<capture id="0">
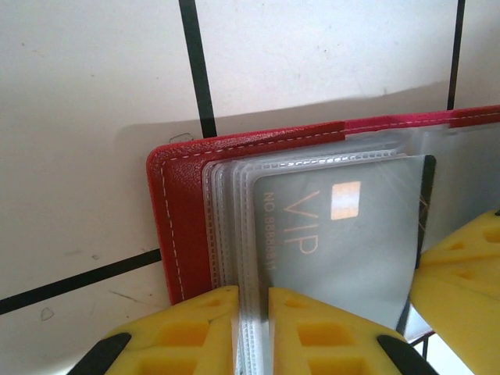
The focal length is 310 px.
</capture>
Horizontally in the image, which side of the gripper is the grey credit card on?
right
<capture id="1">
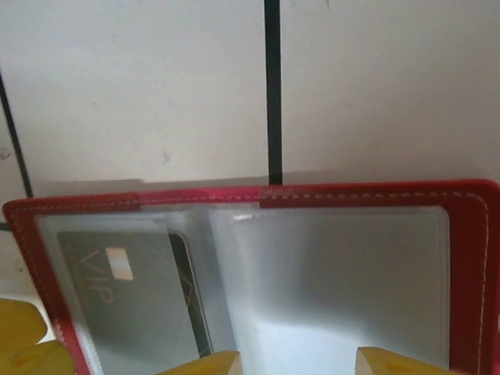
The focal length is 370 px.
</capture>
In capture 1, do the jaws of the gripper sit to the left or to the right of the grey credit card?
right
